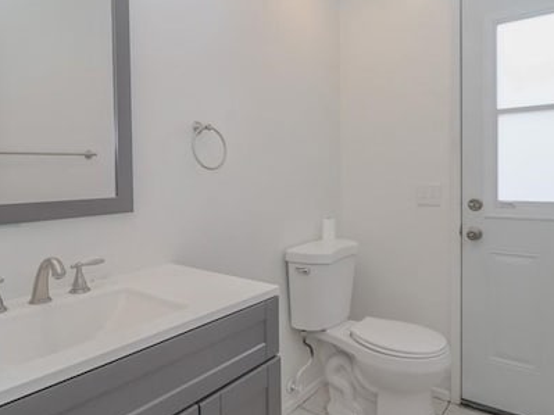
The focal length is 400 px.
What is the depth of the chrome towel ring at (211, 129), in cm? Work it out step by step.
Edge pixels: (209, 123), (209, 170)
Physical span: about 18.9 cm
Span in pixels = 170 - 123 = 47 px
Distance = focal length * physical span / span in pixels = 400 * 18.9 / 47 = 160.9 cm
